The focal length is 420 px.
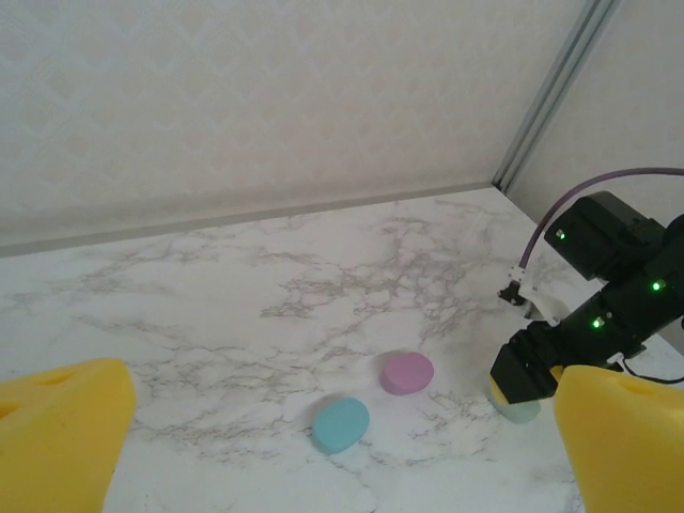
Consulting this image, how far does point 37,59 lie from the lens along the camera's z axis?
39.4 centimetres

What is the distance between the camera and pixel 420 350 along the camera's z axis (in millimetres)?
511

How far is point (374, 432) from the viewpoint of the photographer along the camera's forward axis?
0.423 meters

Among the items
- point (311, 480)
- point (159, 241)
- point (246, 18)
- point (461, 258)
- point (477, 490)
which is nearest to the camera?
point (311, 480)

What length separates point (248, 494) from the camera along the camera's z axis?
0.359m

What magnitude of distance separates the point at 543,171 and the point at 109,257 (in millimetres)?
773

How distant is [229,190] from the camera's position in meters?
0.607

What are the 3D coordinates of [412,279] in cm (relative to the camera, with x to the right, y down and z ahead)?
(10.3, 3.4, 59.7)

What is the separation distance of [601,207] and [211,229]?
470 mm

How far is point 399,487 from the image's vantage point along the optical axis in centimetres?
38.9

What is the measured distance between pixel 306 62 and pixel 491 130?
1.376 feet

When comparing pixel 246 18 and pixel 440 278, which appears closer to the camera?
pixel 246 18

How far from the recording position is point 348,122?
61.5 cm

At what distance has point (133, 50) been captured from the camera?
1.392 ft

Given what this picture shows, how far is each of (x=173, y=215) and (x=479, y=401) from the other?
0.472 meters

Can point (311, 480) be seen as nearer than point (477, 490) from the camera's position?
Yes

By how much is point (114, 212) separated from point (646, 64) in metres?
0.811

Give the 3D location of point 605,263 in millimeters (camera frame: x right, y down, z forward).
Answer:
(237, 7, 369)

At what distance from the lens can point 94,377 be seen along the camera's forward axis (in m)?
0.081

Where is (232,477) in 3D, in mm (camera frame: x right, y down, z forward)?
(-95, 196, 366)

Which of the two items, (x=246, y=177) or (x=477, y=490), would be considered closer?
(x=477, y=490)

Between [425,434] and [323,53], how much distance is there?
1.513 feet

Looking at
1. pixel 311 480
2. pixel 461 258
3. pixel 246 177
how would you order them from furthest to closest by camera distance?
pixel 461 258, pixel 246 177, pixel 311 480
